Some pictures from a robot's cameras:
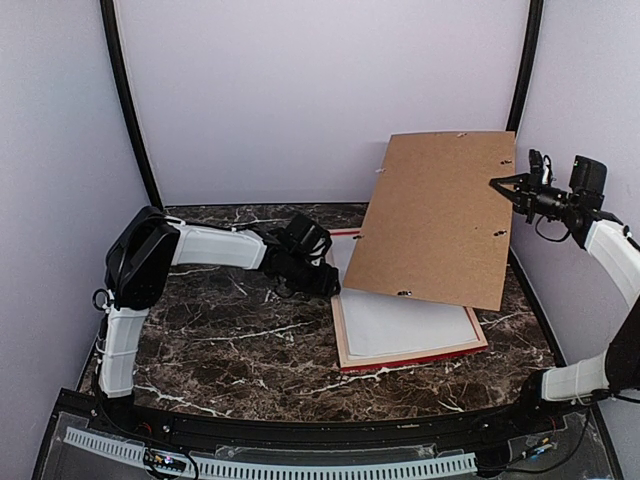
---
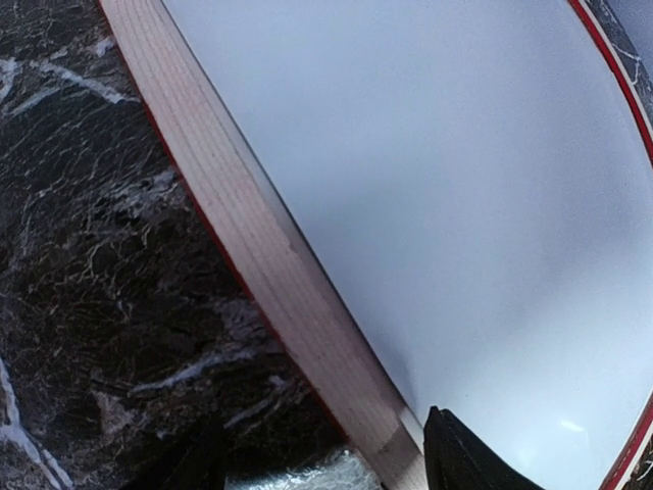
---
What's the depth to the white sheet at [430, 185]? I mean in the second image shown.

It's 12.7 centimetres away.

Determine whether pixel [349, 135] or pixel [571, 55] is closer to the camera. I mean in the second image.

It looks like pixel [349, 135] is nearer.

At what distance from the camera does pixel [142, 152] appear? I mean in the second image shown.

9.9 centimetres or so.

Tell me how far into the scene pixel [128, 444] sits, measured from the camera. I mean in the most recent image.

8.7 centimetres or so.

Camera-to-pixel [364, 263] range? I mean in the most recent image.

Looks like 11.5 centimetres.

